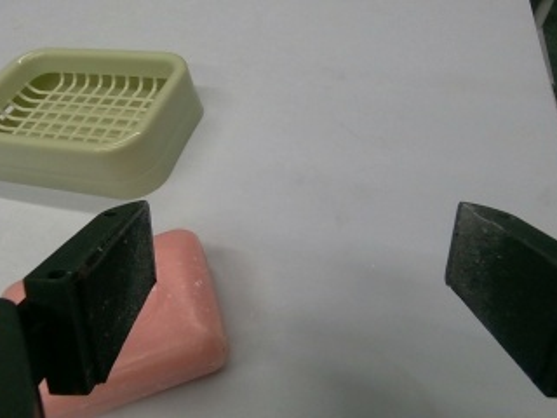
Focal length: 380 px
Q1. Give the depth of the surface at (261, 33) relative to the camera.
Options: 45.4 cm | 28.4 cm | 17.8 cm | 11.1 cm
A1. 28.4 cm

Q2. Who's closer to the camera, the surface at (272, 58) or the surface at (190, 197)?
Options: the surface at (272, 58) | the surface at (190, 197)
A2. the surface at (190, 197)

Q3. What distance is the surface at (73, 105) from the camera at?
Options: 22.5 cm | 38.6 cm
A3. 22.5 cm

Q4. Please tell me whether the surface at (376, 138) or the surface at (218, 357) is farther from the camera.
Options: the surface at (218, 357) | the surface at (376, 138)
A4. the surface at (376, 138)

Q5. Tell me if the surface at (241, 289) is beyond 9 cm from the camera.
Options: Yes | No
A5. Yes

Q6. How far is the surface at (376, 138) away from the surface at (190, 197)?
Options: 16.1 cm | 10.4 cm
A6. 10.4 cm

